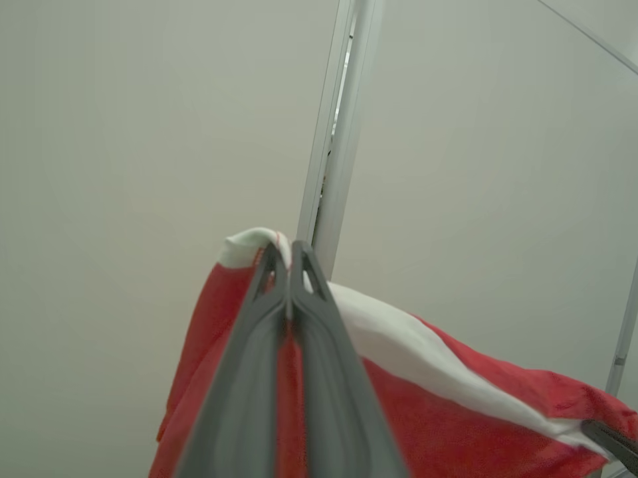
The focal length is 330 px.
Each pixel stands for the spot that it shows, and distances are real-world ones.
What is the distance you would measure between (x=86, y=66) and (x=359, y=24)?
1.273 feet

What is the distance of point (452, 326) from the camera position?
2.162 feet

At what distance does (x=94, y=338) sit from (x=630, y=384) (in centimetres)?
139.4

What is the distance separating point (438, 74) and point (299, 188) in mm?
336

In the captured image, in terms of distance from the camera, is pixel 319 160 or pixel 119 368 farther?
pixel 319 160

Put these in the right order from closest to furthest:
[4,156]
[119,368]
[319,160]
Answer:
[4,156], [119,368], [319,160]

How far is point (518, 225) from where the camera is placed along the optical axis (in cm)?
71.2

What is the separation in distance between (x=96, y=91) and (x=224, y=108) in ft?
0.488

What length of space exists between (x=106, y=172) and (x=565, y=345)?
104.8 cm

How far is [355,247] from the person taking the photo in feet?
1.772

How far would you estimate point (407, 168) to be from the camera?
569 mm

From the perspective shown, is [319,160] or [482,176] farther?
[482,176]

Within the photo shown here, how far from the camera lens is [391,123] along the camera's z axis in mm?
545

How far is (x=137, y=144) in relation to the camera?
0.376 meters

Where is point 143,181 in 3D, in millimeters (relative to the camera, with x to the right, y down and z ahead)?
(-215, -71, 384)

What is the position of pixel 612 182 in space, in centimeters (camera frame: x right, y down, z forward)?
(75.2, -14.4, 85.6)

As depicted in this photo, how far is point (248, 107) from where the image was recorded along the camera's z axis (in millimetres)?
433

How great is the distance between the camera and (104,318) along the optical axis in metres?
0.381

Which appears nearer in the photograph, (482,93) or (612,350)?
(482,93)

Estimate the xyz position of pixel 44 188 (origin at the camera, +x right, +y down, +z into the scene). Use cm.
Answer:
(-30.7, -5.6, 33.7)

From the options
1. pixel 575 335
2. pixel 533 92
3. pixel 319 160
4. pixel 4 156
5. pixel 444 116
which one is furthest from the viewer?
pixel 575 335

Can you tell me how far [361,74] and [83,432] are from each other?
0.627 meters

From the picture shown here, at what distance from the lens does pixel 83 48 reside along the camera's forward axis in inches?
13.21
